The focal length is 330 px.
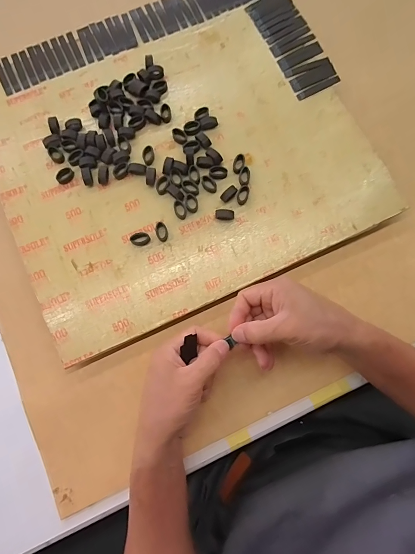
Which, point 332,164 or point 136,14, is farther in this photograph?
point 136,14

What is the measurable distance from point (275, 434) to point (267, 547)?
20.2 centimetres

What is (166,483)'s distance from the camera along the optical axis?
1.032ft

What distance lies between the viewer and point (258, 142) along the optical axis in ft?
1.360

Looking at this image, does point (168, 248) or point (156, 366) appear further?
point (168, 248)

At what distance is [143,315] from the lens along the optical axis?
376mm

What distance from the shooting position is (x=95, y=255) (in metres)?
0.389

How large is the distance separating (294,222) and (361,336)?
6.11 inches

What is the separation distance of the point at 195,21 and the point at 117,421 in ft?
1.737

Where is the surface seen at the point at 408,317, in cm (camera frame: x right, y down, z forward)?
(23.1, 4.6, 38.0)

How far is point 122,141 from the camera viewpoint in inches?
16.14

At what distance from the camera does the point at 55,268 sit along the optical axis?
0.382 meters

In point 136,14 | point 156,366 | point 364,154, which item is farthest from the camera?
point 136,14

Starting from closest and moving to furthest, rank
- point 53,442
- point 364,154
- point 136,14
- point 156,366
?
point 156,366, point 53,442, point 364,154, point 136,14

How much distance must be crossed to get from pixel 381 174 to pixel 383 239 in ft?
0.252

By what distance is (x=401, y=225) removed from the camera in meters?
0.399

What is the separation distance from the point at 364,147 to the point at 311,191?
86 millimetres

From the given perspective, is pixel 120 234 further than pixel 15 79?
No

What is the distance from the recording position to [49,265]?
1.256ft

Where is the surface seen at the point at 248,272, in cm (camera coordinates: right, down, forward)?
(4.8, -0.6, 38.2)

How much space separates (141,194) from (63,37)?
260mm

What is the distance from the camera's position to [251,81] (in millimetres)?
434

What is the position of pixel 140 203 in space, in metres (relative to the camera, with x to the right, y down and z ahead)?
(-0.080, -0.088, 0.400)
